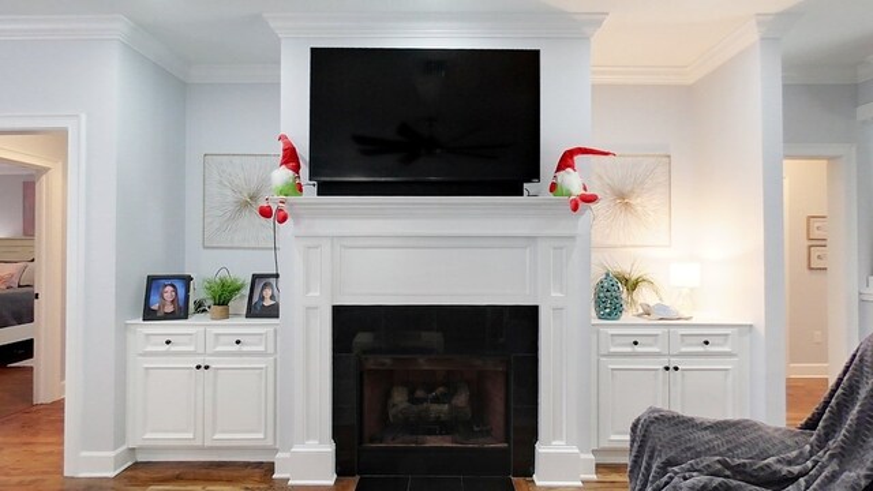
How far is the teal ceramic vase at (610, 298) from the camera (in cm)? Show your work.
Endpoints: (608, 271), (608, 320)
Physical size ≈ 30.4 cm
Size in the image = 320 − 271 = 49 px
Focal length ≈ 570 px
Depth = focal length × physical size ÷ size in the image = 570 × 30.4 ÷ 49 = 353.6 cm
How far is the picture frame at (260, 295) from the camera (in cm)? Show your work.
Endpoints: (262, 273), (262, 318)
Physical size ≈ 28.4 cm
Size in the image = 318 − 273 = 45 px
Depth = focal length × physical size ÷ size in the image = 570 × 28.4 ÷ 45 = 359.7 cm
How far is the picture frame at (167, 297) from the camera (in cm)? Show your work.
Endpoints: (144, 297), (190, 297)
Physical size ≈ 28.1 cm
Size in the image = 190 − 144 = 46 px
Depth = focal length × physical size ÷ size in the image = 570 × 28.1 ÷ 46 = 348.2 cm
